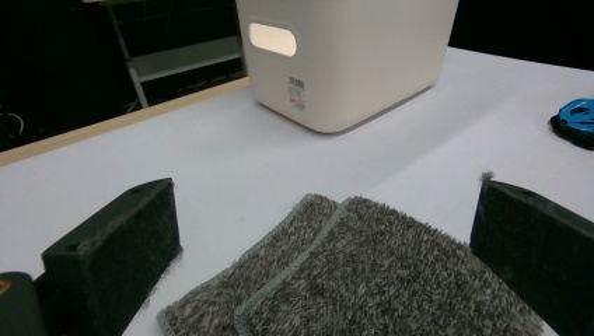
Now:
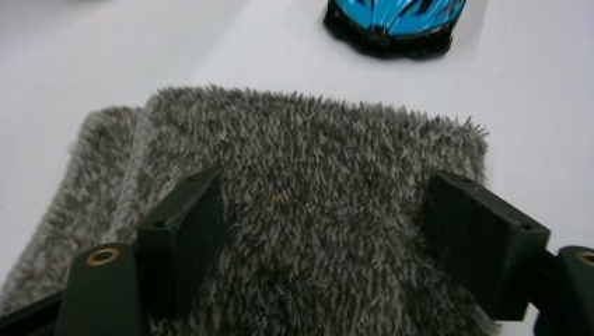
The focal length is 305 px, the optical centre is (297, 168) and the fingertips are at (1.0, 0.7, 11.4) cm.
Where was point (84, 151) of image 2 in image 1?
[299, 210]
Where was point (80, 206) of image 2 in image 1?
[288, 235]
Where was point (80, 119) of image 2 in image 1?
[303, 194]
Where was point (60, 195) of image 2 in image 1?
[280, 226]
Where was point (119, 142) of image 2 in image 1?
[317, 212]
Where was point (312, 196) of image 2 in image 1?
[420, 280]
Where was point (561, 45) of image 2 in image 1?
out of view
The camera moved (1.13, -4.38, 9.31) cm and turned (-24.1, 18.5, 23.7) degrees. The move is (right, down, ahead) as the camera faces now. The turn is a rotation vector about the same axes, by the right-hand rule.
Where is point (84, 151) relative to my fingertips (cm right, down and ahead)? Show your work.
In image 1: (299, 210)
Lens distortion: small
Corrected for the turn = (299, 210) rotated by (24.1, -18.5, -23.7) degrees = (187, 98)
Shift in x = 187 - 84 = 103 px
Pixels from centre = 187 - 297 = -110 px
Depth = (focal length · move right - pixels from centre · move ahead) / shift = (305 · 1.13 - (-110) · 9.31) / 103 = (344.65 - (-1024.1)) / 103 = 1368.75 / 103 = 13.3 cm
Right of the camera = (x - centre x) · depth / focal length = (84 - 297) · 13.3 / 305 = -9.3 cm
Down from the camera = (y - centre y) · depth / focal length = (151 - 168) · 13.3 / 305 = -0.7 cm
Offset = (right, down, depth) - fingertips = (-9.3, -0.7, 13.3) - (1.0, 0.7, 11.4) = (-10.3, -1.4, 1.9) cm
If I closed now, would that point be between the fingertips? no
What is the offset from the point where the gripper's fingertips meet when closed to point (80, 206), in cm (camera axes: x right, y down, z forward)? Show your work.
In image 1: (288, 235)
Lens distortion: small
Corrected for the turn = (288, 235) rotated by (24.1, -18.5, -23.7) degrees = (189, 127)
Shift in x = 189 - 80 = 109 px
Pixels from centre = 189 - 297 = -108 px
Depth = (focal length · move right - pixels from centre · move ahead) / shift = (305 · 1.13 - (-108) · 9.31) / 109 = (344.65 - (-1005.48)) / 109 = 1350.13 / 109 = 12.4 cm
Right of the camera = (x - centre x) · depth / focal length = (80 - 297) · 12.4 / 305 = -8.8 cm
Down from the camera = (y - centre y) · depth / focal length = (206 - 168) · 12.4 / 305 = 1.5 cm
Offset = (right, down, depth) - fingertips = (-8.8, 1.5, 12.4) - (1.0, 0.7, 11.4) = (-9.8, 0.8, 1.0) cm
If I closed now, would that point be between the fingertips? no
